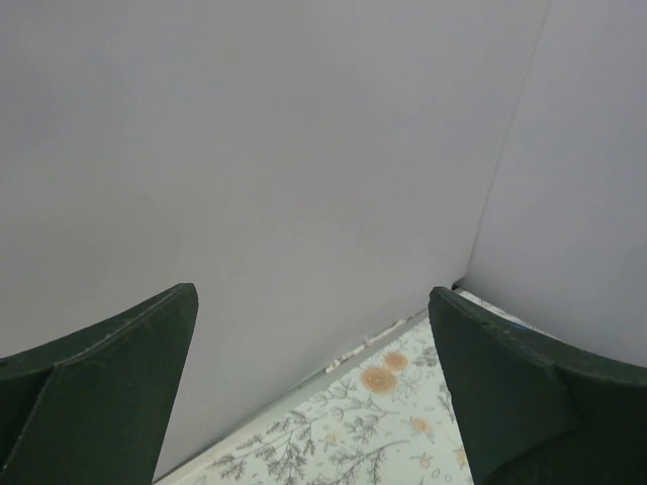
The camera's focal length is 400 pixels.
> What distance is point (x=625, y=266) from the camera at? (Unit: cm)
About 49.6 centimeters
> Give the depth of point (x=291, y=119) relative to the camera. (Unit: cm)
About 30.8 centimeters
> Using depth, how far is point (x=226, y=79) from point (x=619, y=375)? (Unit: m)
About 0.256 meters
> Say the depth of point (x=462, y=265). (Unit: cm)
About 64.3 centimeters
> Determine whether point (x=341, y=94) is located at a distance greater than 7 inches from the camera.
Yes
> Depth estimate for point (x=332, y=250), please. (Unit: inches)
About 15.9 inches
